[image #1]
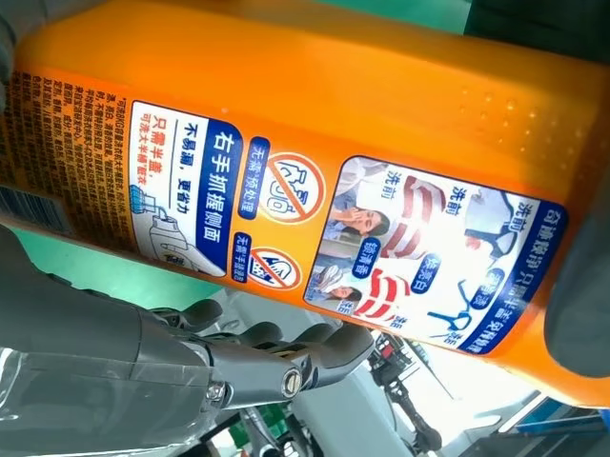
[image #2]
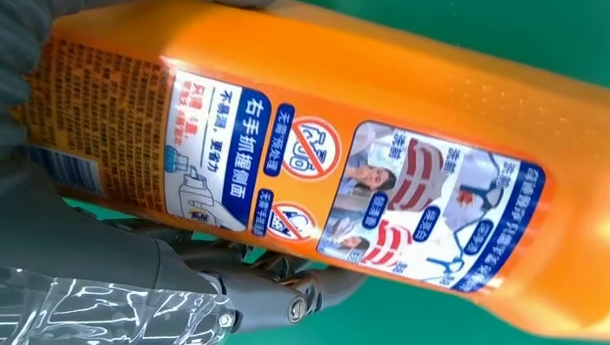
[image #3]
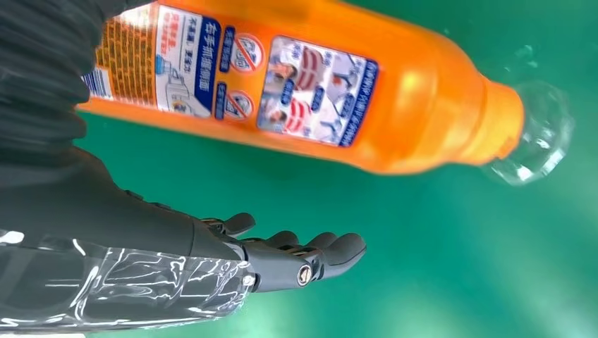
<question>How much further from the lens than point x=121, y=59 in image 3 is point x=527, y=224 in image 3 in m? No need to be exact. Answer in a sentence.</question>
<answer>Subtracting the depth of point x=121, y=59 in image 3 from that of point x=527, y=224 in image 3 gives 0.1 meters.</answer>
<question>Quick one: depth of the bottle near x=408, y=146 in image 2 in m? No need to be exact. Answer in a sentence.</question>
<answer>Along the camera's viewing axis, the bottle near x=408, y=146 in image 2 is 0.1 meters out.</answer>
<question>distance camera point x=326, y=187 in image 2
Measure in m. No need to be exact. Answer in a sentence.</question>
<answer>The distance from the camera to point x=326, y=187 in image 2 comes out to 0.1 meters.</answer>
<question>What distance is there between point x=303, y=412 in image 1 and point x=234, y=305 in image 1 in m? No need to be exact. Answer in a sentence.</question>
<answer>The Euclidean distance from point x=303, y=412 in image 1 to point x=234, y=305 in image 1 measures 0.4 meters.</answer>
